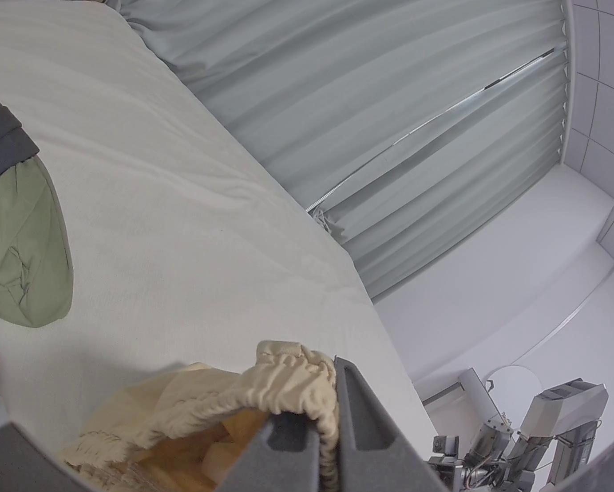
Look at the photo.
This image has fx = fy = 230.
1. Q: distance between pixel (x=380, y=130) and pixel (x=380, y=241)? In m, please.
0.87 meters
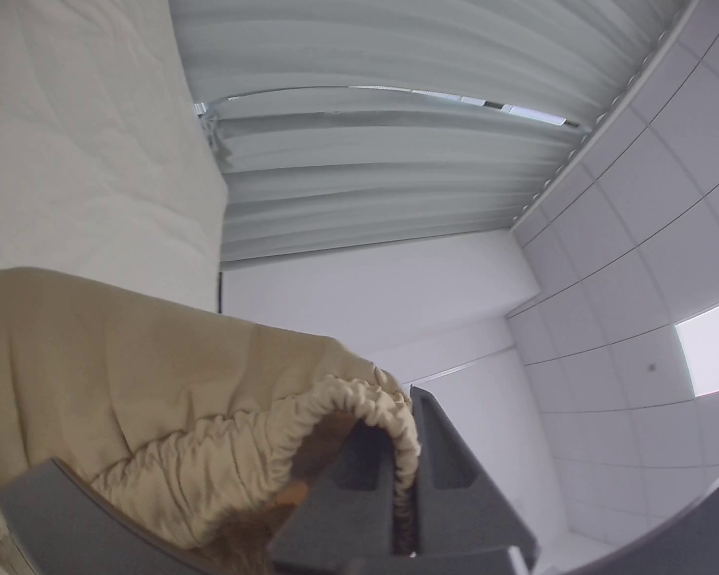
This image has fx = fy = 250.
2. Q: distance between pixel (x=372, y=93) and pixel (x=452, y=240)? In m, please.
1.69 meters
